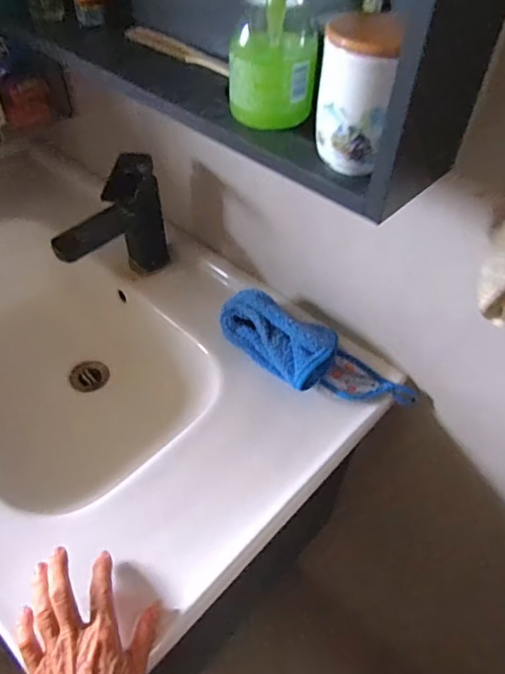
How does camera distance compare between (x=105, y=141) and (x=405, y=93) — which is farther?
(x=105, y=141)

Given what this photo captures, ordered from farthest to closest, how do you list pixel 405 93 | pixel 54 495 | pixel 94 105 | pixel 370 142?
pixel 94 105 → pixel 54 495 → pixel 370 142 → pixel 405 93

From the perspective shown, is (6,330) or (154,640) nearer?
(154,640)

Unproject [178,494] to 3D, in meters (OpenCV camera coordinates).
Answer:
(-0.074, 0.159, 0.523)

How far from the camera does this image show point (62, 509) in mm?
751

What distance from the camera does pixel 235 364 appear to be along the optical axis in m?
0.645

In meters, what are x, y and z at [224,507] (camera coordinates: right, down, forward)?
(-0.028, 0.171, 0.520)

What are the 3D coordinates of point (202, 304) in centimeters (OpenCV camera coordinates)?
(-6.8, -4.4, 69.9)

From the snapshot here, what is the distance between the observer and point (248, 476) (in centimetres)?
53.9

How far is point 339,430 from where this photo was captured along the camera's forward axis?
58.7 centimetres

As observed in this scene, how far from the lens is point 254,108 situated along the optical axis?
43.1 centimetres

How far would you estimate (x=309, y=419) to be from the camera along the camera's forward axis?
0.590 m

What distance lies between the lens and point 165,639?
44.3 cm

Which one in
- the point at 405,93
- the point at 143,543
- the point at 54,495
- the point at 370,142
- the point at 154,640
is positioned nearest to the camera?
the point at 405,93

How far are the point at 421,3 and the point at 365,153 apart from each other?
0.105m

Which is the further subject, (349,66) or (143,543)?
(143,543)

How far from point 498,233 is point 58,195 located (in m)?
0.735

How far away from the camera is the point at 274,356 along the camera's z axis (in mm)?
626

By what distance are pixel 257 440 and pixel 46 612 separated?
25.0 cm

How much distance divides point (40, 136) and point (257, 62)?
551mm

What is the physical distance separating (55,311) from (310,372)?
0.442m

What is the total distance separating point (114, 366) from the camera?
32.03 inches

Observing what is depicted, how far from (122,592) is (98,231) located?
41.8cm
